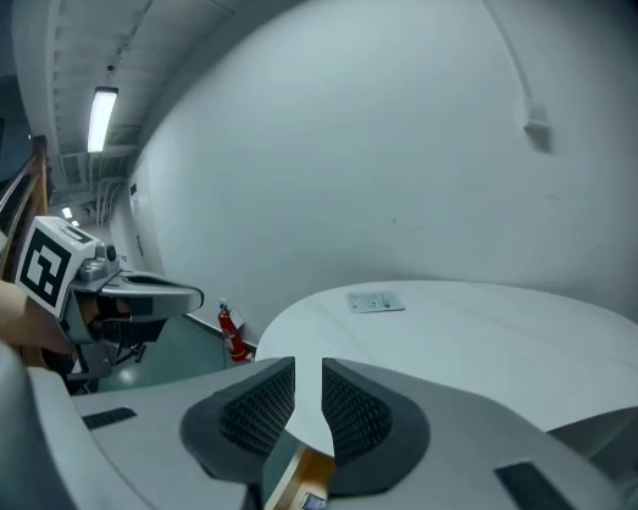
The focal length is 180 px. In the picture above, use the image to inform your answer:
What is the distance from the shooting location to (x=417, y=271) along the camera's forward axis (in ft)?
2.144

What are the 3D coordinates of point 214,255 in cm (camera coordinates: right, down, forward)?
(-75.3, -0.3, 120.9)

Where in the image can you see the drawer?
(297, 508)

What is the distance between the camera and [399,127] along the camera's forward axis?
0.566m

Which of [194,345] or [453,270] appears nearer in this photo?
[453,270]

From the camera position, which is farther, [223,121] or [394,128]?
[223,121]

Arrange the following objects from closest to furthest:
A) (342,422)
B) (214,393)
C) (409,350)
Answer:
(214,393)
(342,422)
(409,350)

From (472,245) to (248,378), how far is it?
748 mm

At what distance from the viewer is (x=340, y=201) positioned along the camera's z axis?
2.402 ft

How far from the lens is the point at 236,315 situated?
1221mm

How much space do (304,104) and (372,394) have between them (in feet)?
3.137

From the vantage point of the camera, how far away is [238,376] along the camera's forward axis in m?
0.074

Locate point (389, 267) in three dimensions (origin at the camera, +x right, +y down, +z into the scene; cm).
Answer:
(27.9, 4.9, 70.2)

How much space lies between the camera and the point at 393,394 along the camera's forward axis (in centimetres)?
6.1

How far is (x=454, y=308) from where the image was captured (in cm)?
43.1

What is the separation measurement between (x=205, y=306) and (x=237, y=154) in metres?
1.330

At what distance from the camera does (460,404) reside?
0.148 ft

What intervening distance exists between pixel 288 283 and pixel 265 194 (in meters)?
0.476
